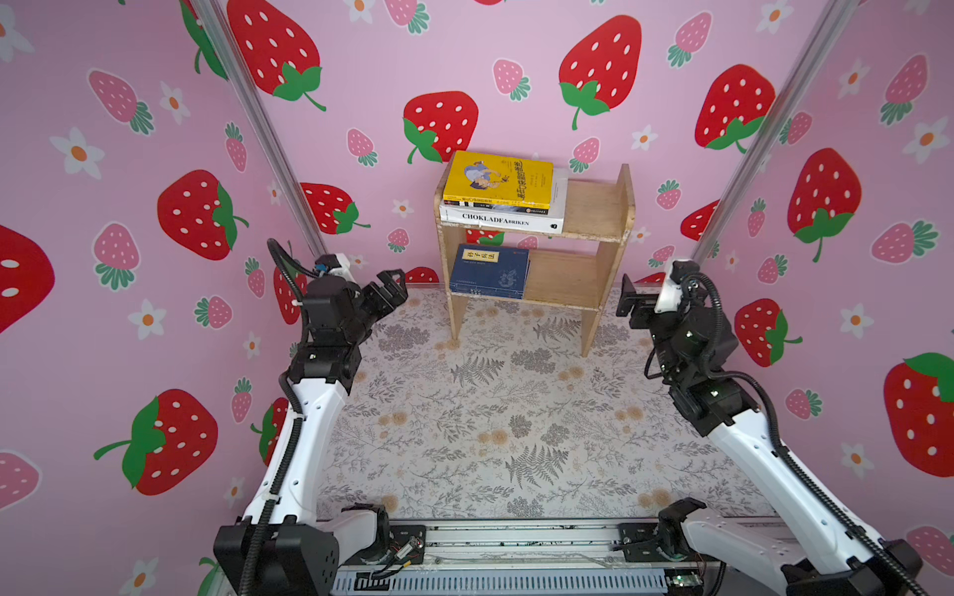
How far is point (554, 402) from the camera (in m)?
0.970
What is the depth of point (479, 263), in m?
0.925
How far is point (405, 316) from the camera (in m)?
1.160
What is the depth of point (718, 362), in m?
0.505
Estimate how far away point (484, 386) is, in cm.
100.0
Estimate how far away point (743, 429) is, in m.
0.477
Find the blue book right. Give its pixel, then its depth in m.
(497, 271), 0.913 m
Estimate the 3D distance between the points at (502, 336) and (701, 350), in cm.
66.0
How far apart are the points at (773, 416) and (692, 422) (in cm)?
9.7
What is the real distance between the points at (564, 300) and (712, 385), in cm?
44.7
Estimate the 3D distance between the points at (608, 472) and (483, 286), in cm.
53.5
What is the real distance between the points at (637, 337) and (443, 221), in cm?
69.6
